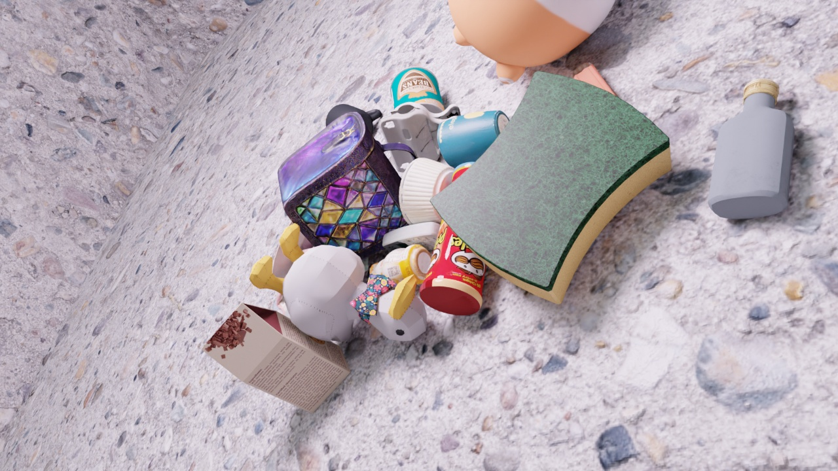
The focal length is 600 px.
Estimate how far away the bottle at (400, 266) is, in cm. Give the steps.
Edges: (371, 266), (429, 267)
Actual size parallel to the image plane ~ 9.2 cm
Apparent size = sqrt((429 - 371)**2 + (267 - 266)**2) = 58 px
Depth = focal length * actual size / apparent size = 600 * 9.2 / 58 = 95.2 cm
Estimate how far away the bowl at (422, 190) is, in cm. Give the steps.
Edges: (424, 157), (424, 222)
Actual size parallel to the image plane ~ 10.4 cm
Apparent size = 222 - 157 = 65 px
Depth = focal length * actual size / apparent size = 600 * 10.4 / 65 = 96.0 cm
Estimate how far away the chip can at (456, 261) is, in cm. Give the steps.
Edges: (452, 228), (427, 305)
Actual size parallel to the image plane ~ 11.6 cm
Apparent size = sqrt((452 - 427)**2 + (305 - 228)**2) = 81 px
Depth = focal length * actual size / apparent size = 600 * 11.6 / 81 = 85.9 cm
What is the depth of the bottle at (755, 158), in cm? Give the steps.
Edges: (759, 79), (745, 219)
Actual size parallel to the image plane ~ 15.1 cm
Apparent size = sqrt((759 - 745)**2 + (219 - 79)**2) = 141 px
Depth = focal length * actual size / apparent size = 600 * 15.1 / 141 = 64.3 cm
